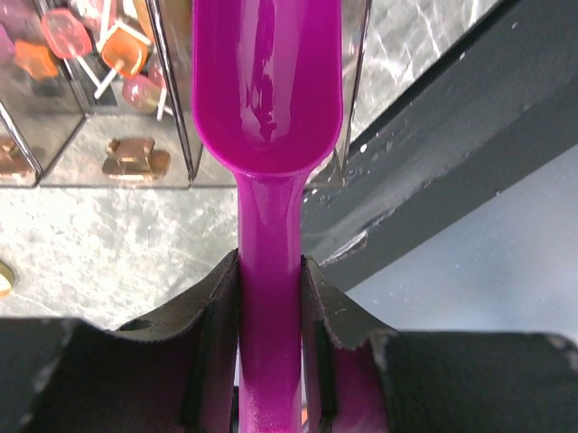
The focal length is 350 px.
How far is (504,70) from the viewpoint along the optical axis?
20.4 cm

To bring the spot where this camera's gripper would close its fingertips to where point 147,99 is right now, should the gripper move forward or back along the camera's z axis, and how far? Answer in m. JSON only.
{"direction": "forward", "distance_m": 0.065}

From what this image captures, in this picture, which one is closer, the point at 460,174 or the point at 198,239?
the point at 460,174

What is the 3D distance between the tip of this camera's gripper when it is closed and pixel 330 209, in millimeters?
147

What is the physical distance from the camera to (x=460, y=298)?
391mm

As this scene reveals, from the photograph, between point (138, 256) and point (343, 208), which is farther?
point (138, 256)

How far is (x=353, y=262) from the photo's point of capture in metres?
0.337

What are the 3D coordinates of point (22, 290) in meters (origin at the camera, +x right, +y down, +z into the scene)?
(-0.292, 0.078, 0.384)

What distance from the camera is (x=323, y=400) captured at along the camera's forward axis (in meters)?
0.062

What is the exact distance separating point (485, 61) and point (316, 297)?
18.6 centimetres

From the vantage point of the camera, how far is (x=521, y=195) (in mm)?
275

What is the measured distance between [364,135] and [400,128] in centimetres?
2.4

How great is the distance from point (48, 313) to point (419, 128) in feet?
1.507

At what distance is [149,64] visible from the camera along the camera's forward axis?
0.646ft

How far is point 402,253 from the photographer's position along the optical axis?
0.327 metres

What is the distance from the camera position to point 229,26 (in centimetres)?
10.7

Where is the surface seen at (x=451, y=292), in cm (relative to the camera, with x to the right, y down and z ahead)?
(17.7, 8.0, 38.1)

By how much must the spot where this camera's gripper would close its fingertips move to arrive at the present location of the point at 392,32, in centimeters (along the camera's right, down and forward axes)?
(6.3, -11.9, 4.0)

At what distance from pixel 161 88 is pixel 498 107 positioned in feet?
0.682

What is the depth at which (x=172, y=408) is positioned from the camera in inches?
2.38

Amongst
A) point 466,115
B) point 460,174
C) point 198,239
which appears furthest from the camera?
point 198,239

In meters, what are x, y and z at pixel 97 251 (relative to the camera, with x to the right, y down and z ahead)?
(-0.180, 0.031, 0.334)

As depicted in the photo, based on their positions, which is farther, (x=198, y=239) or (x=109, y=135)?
(x=198, y=239)

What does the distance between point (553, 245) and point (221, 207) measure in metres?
0.304

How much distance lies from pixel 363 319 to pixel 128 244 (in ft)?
0.968

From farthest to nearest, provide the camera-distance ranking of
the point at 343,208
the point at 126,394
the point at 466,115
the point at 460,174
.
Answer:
the point at 343,208 > the point at 460,174 > the point at 466,115 > the point at 126,394

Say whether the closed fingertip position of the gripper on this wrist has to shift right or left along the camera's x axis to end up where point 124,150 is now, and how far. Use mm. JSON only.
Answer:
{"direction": "left", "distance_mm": 88}
